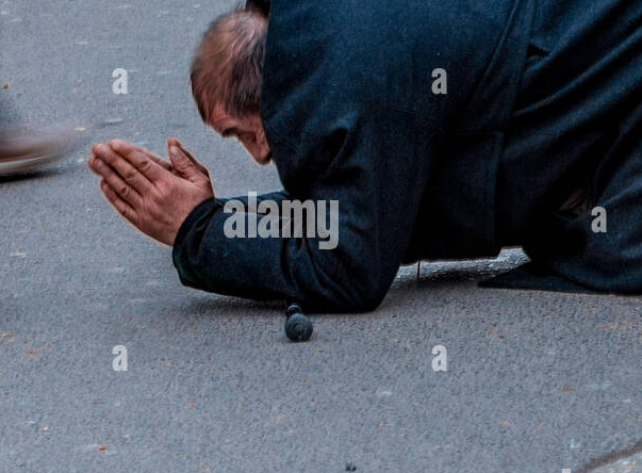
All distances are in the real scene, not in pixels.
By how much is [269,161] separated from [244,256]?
196 millimetres

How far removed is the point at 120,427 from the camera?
10.6 ft

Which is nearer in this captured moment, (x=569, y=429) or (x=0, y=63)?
(x=569, y=429)

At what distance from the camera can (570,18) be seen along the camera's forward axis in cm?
359

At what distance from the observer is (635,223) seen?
3667 mm

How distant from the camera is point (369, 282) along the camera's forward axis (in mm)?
3603

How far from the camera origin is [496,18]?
3563mm

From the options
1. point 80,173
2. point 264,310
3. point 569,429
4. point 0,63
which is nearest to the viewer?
point 569,429

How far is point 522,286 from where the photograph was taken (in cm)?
382

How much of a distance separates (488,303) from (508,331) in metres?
0.17

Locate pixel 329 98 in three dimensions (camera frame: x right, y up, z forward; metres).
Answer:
(0.02, 0.25, 3.45)

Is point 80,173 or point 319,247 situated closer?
point 319,247

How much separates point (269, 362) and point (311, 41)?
61 centimetres

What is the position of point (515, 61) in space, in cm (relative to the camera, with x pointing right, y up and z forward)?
(37, 33, 354)

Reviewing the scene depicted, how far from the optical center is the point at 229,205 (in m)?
3.68

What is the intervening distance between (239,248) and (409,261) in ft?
1.13

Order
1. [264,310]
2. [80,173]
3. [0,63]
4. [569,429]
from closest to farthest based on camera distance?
[569,429], [264,310], [80,173], [0,63]

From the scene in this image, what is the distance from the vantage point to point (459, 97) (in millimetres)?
3512

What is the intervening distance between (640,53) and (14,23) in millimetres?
2863

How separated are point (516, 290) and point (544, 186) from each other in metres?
0.27

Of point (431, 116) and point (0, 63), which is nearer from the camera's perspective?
point (431, 116)

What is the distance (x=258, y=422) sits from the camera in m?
3.25

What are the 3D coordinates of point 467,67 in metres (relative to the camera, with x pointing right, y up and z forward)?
(0.28, 0.32, 3.51)
